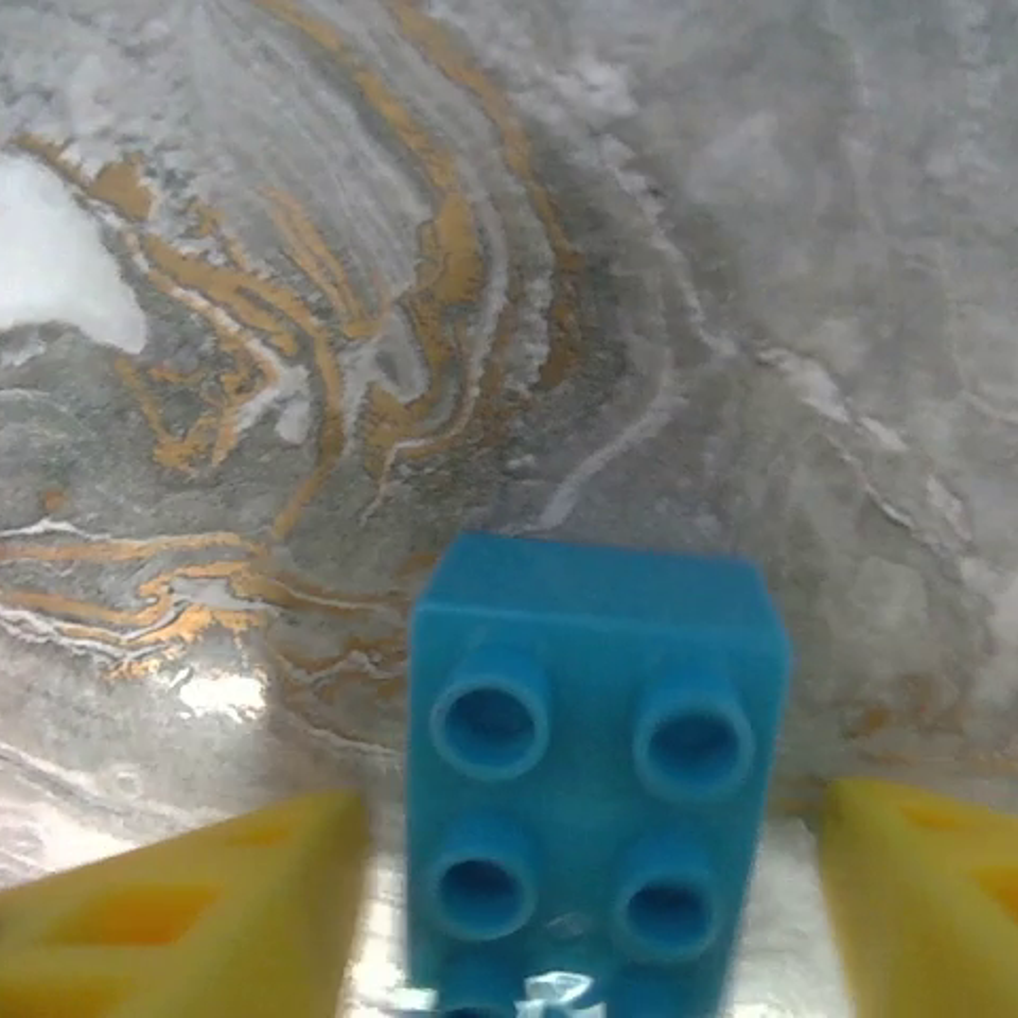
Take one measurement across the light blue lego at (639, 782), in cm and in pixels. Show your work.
True size: about 3.2 cm
Endpoints: (409, 773), (765, 787)
Size in the image = sqrt((765 - 409)^2 + (787 - 773)^2) = 356 px
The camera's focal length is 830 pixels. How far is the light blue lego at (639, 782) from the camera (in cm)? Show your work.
Distance from the camera = focal length * true size / size in the image = 830 * 3.2 / 356 = 7.5 cm
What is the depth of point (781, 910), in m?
0.10
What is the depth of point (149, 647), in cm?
9.1
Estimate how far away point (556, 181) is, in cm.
7.6
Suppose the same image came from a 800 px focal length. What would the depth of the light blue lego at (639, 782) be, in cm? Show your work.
Distance from the camera = focal length * true size / size in the image = 800 * 3.2 / 356 = 7.2 cm
